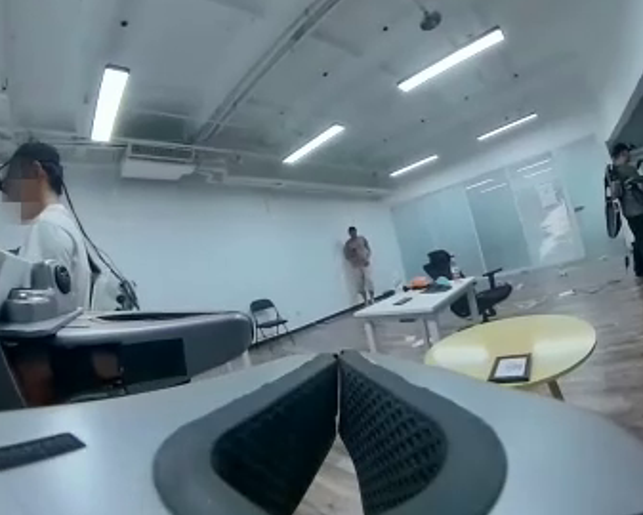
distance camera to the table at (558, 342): 0.79 meters.
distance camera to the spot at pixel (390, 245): 7.44 meters.
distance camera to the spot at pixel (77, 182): 3.40 meters.
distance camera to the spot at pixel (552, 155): 4.65 meters.
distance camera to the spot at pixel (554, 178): 4.74 meters.
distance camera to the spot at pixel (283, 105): 4.15 meters.
